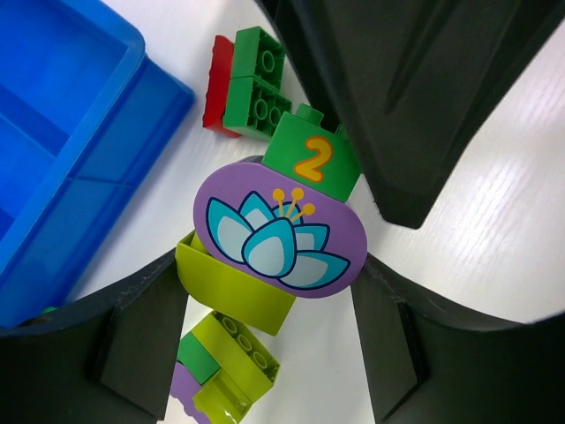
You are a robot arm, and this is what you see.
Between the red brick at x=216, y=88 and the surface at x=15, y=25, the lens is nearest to the red brick at x=216, y=88.
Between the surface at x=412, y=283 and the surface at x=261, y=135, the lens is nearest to the surface at x=412, y=283.
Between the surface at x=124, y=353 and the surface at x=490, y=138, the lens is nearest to the surface at x=124, y=353.
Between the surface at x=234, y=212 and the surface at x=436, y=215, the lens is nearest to the surface at x=234, y=212.
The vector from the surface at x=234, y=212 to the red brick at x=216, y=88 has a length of 13.9 cm.
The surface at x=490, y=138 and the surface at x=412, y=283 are 18.2 cm apart.
